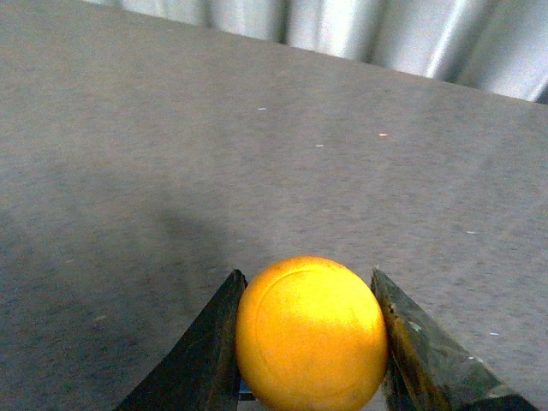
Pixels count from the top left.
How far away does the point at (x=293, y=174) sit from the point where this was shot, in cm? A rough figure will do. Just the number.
34
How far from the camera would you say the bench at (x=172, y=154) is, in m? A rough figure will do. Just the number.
0.34
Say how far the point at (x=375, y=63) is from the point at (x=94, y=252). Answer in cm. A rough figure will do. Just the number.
44
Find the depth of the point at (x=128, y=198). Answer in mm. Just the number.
302
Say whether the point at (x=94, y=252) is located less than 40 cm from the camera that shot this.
Yes.
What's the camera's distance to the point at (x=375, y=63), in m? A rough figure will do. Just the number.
0.50
